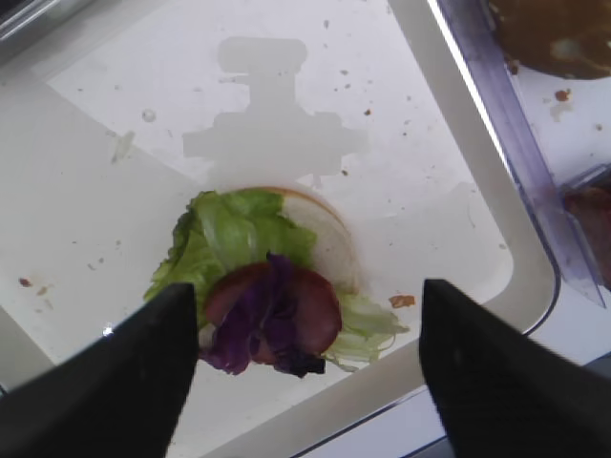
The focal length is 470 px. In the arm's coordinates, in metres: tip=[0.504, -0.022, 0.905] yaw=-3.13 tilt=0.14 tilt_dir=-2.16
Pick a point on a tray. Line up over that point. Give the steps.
Tray: at (149, 104)
Going straight down, the gripper lands at: (290, 216)
Offset right in the picture ~ -0.060 m
Offset up in the picture ~ 0.049 m
Picture right, in the arm's axes = (cos(yaw), sin(yaw)) = (cos(-3.13), sin(-3.13)) = (-1.000, -0.012)
Picture up, in the arm's axes = (-sin(yaw), cos(yaw)) = (0.012, -1.000)
Move = offset right * picture right + offset up * picture up = -0.060 * (-1.000, -0.012) + 0.049 * (0.012, -1.000) = (0.061, -0.048) m
Goal = tip + move = (0.504, -0.022) + (0.061, -0.048) = (0.565, -0.070) m
Length of the move = sqrt(0.061**2 + (-0.048)**2) = 0.078 m
Lined up before moving (within 0.02 m)? 0.078 >= 0.02, so no
